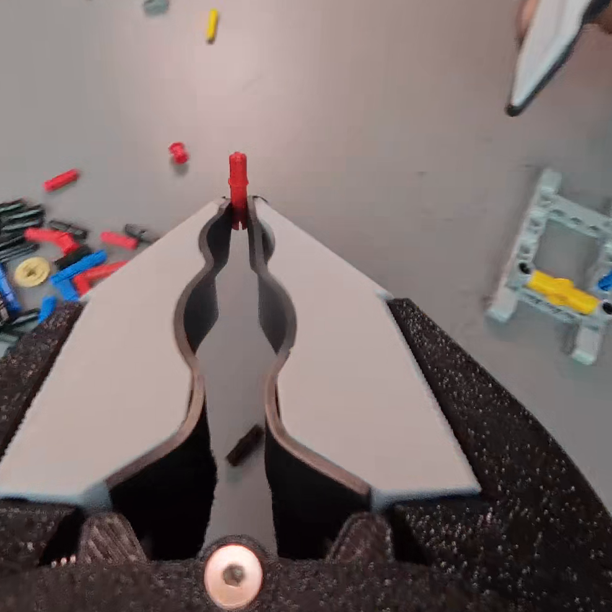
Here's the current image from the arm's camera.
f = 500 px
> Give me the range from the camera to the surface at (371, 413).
The distance from the camera to the surface at (371, 413) comes out to 7.8 cm.
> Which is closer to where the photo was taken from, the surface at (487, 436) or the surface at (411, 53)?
When the surface at (487, 436) and the surface at (411, 53) are compared by distance to the camera, the closer is the surface at (487, 436).
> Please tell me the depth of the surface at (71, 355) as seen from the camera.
From the lens, the surface at (71, 355) is about 8.1 cm away.
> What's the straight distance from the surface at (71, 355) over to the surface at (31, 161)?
Measured in 3D, the distance from the surface at (71, 355) to the surface at (31, 161) is 17.7 cm.
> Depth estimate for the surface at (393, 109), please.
Judging by eye, the surface at (393, 109) is 25.7 cm from the camera.
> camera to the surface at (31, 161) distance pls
The camera depth at the surface at (31, 161) is 21.4 cm.
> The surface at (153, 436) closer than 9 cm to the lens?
Yes
